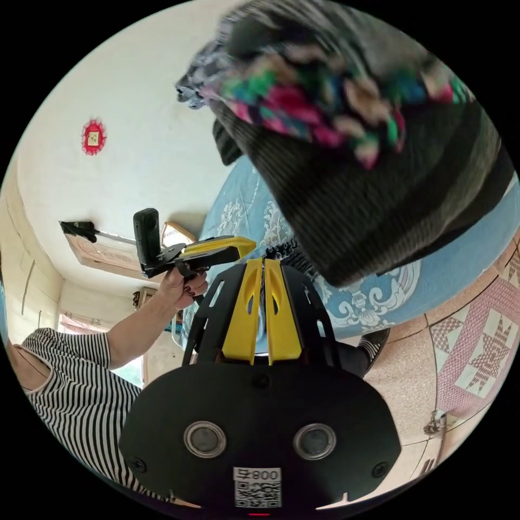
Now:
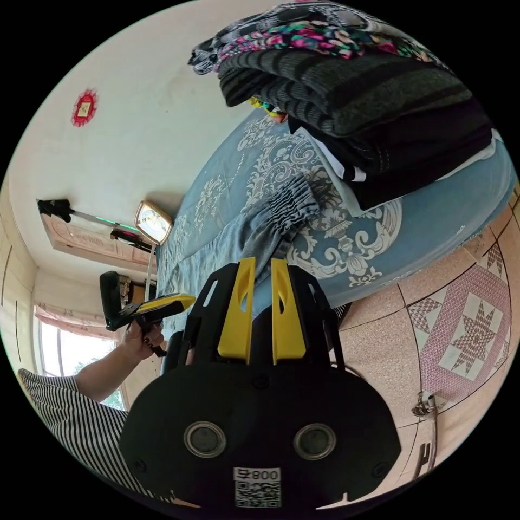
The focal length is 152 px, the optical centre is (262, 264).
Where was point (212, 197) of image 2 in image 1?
[232, 222]
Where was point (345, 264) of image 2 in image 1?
[358, 317]
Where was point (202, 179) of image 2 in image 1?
[222, 200]
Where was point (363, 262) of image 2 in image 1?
[376, 317]
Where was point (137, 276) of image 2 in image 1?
hidden
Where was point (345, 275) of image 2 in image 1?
[358, 326]
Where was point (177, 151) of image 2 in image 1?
[195, 173]
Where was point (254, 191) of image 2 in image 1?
[271, 224]
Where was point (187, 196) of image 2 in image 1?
[208, 216]
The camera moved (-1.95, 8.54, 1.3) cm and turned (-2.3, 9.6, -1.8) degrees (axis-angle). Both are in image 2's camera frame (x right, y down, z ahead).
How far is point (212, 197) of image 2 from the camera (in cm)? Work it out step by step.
Same point in image 1: (232, 222)
Lens distortion: too large to triangulate
Depth by eye ≈ 71.9 cm
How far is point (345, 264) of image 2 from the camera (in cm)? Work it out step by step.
Same point in image 1: (358, 317)
Lens distortion: too large to triangulate
Depth by eye ≈ 23.1 cm
